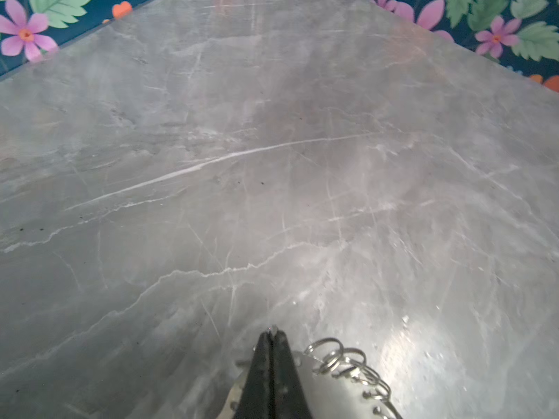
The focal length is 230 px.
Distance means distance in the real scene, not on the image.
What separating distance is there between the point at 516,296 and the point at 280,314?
9.00 inches

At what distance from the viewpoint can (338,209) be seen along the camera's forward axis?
0.790 feet

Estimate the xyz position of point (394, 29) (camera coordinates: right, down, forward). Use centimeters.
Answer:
(19.5, -28.6, 40.4)

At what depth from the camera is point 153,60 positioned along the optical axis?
29.6cm

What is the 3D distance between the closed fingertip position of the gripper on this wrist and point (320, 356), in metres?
0.11

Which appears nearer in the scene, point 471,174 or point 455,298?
point 455,298

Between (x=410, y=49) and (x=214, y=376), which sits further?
(x=410, y=49)

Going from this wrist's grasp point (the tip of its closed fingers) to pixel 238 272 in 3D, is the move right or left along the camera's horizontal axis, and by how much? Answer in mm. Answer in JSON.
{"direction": "left", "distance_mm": 33}

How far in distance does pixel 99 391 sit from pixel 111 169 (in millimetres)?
172

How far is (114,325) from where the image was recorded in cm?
17.2

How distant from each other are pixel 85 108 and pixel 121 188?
0.11 meters

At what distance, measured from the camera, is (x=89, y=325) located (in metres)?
0.17

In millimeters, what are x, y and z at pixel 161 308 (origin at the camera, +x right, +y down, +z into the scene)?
(-93, 73, 181)

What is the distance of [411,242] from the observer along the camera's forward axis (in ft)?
0.78

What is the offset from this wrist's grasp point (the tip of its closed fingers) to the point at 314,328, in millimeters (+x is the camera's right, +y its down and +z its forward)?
(31, 39, 98)

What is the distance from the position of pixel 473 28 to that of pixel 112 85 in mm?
597

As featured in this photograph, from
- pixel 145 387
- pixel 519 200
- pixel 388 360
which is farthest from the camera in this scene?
pixel 519 200

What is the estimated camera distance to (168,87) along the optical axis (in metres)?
0.28

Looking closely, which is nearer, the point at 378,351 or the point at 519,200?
the point at 378,351

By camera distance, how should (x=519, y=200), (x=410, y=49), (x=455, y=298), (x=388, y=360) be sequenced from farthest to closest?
(x=410, y=49) > (x=519, y=200) > (x=455, y=298) > (x=388, y=360)

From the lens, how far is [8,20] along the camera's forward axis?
260 millimetres

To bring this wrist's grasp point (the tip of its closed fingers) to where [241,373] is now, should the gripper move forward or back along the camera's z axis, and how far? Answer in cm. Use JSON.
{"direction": "forward", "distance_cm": 7.7}

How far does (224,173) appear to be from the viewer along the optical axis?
9.46 inches

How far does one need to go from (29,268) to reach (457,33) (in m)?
0.70

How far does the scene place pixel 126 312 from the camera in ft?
0.58

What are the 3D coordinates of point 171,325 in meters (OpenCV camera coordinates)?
(-0.083, 0.083, 0.177)

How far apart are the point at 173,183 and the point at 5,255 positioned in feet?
0.45
